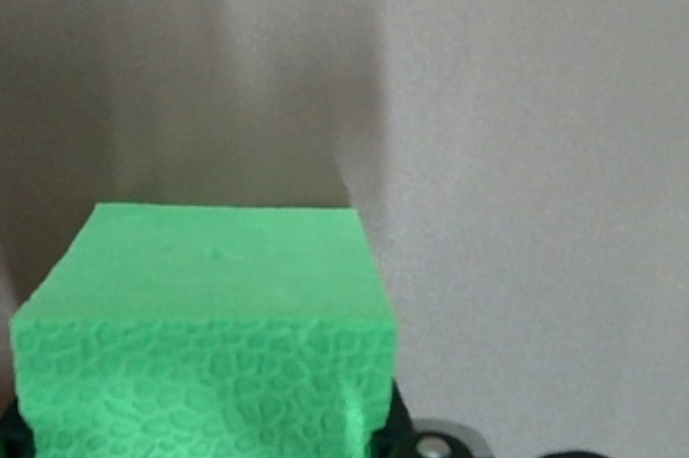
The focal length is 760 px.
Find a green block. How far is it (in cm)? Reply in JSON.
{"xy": [204, 350], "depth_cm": 11.8}
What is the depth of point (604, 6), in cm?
16.9
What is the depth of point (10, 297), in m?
0.17
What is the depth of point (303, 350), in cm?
11.8
